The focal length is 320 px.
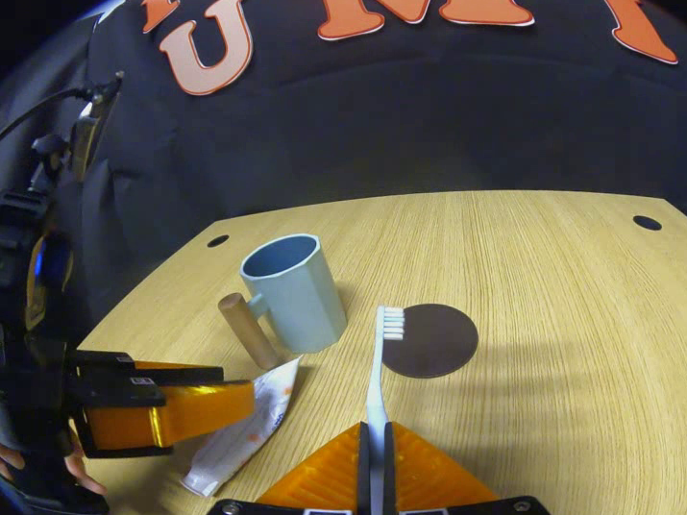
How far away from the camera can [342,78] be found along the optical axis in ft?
1.585

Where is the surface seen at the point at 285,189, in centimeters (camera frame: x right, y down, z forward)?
(-14.0, -18.8, 72.1)

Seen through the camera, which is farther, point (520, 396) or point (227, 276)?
point (227, 276)

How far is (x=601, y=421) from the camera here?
12.4 centimetres

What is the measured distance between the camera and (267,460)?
17.6cm

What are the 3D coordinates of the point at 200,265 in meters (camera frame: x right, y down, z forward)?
(-0.283, 0.010, 0.562)

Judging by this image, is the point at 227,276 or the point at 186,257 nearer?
the point at 227,276

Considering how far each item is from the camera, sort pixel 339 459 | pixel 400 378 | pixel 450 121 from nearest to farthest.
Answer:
pixel 339 459 < pixel 400 378 < pixel 450 121

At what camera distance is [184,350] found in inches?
13.09

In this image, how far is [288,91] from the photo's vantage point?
1.753 feet

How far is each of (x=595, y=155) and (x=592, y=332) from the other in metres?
0.414

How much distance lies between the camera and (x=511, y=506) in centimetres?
4.7

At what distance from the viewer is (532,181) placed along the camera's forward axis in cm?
48.8

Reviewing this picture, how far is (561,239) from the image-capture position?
1.138 feet

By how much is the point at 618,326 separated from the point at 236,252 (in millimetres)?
594

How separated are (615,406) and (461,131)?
20.37 inches

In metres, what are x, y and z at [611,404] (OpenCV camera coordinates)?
(0.191, 0.111, 0.131)

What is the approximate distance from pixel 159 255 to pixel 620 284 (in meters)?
0.974

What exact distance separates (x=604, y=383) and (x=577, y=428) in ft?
0.165

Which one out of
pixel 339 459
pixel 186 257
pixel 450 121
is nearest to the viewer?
pixel 339 459

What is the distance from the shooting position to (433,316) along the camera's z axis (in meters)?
0.283

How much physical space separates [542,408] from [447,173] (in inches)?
19.95

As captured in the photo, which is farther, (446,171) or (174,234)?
(174,234)
